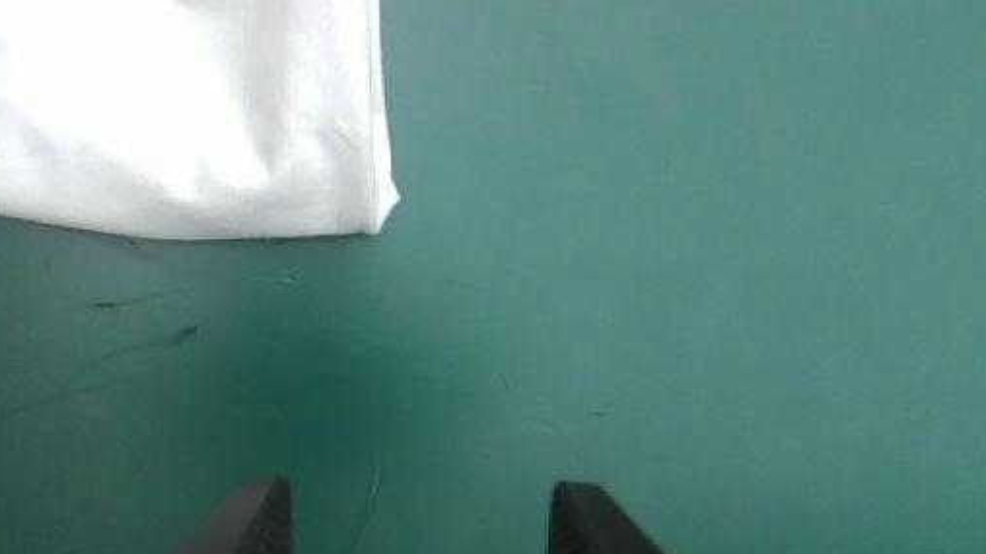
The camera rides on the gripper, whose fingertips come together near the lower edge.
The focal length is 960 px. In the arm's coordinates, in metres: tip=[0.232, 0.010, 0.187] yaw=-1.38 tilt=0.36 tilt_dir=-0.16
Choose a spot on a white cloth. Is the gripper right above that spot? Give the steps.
White cloth: at (129, 55)
Going straight down, the gripper lands at: (356, 416)
Error right in the image ≈ -0.053 m
Error up in the image ≈ 0.081 m
Image right, in the arm's axes = (cos(yaw), sin(yaw)) = (cos(-1.38), sin(-1.38)) = (0.190, -0.982)
Image up, in the arm's axes = (-sin(yaw), cos(yaw)) = (0.982, 0.190)
Move = error right × image right + error up × image up = -0.053 × (0.190, -0.982) + 0.081 × (0.982, 0.190) = (0.069, 0.067) m
Target = tip + move = (0.232, 0.010) + (0.069, 0.067) = (0.301, 0.077) m
Length of the move = √(0.069² + 0.067²) = 0.096 m
Lined up (within 0.02 m)? 0.096 ≥ 0.02, so no
